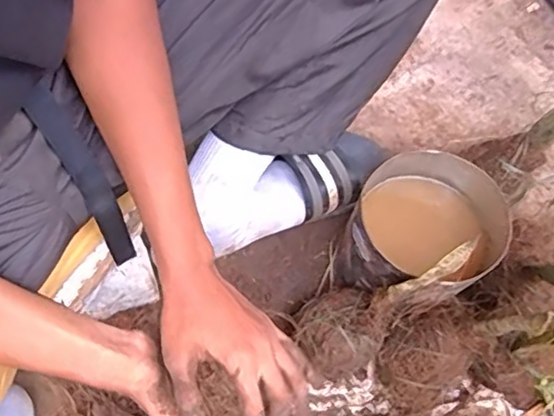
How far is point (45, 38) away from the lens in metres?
0.377

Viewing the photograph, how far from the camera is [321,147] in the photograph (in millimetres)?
680

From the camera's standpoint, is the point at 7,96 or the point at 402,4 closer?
the point at 7,96

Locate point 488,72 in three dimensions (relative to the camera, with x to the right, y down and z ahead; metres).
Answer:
(0.290, -0.186, 0.897)

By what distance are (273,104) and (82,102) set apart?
0.203m

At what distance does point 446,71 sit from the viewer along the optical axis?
90.1cm

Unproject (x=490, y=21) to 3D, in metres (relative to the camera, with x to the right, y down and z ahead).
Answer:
(0.305, -0.266, 0.942)

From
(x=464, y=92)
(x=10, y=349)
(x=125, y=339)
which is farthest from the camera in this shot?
(x=464, y=92)

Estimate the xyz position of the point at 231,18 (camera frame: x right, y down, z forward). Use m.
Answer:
(-0.041, -0.156, 0.513)

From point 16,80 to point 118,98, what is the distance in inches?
3.15

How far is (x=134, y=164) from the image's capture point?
0.458 meters

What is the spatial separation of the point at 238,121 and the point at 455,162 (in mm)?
234

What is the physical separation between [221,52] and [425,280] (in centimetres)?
27.6

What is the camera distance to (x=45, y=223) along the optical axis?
46.2 cm

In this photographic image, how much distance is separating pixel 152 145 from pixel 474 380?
1.580ft

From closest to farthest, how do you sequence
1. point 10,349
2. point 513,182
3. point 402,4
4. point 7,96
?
point 7,96 < point 10,349 < point 402,4 < point 513,182

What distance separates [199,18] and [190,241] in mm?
189

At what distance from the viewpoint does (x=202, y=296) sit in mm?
483

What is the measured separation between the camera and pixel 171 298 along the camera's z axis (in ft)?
1.567

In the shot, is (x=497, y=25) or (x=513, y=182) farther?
(x=497, y=25)

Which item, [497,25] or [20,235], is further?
[497,25]

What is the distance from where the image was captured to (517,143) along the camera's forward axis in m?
0.701

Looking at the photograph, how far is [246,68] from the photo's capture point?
0.529m
